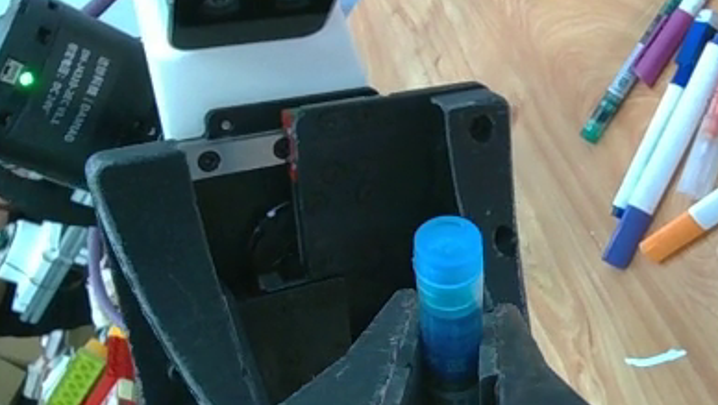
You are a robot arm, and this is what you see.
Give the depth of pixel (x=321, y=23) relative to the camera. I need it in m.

0.215 m

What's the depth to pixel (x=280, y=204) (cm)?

22.2 cm

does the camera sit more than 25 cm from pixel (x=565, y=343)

Yes

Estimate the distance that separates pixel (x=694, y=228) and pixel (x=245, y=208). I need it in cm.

21.0 cm

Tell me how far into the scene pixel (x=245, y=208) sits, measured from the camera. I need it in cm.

21.9 cm

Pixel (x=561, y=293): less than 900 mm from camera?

Yes

